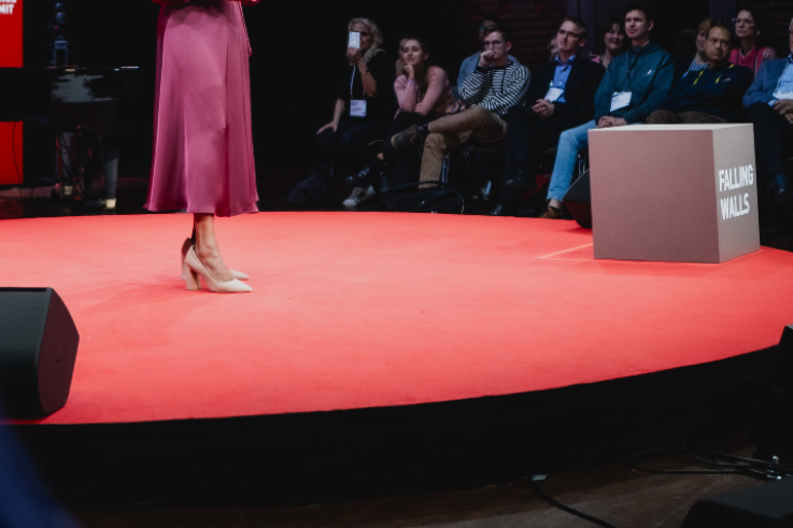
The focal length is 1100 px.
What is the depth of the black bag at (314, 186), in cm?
686.3
